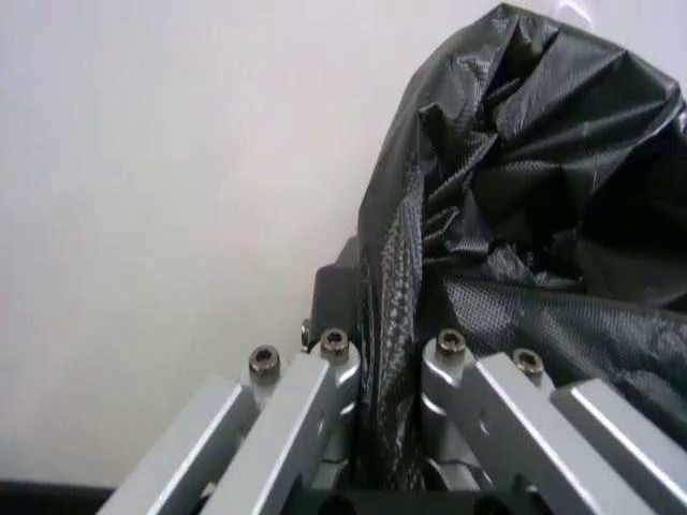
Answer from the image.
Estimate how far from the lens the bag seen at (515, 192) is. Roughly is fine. 16 cm.
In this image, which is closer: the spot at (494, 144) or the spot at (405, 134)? The spot at (405, 134).
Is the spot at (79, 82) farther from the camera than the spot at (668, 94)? Yes.
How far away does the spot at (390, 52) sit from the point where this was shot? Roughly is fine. 36 cm.
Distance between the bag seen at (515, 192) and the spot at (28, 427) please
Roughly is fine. 55 cm.
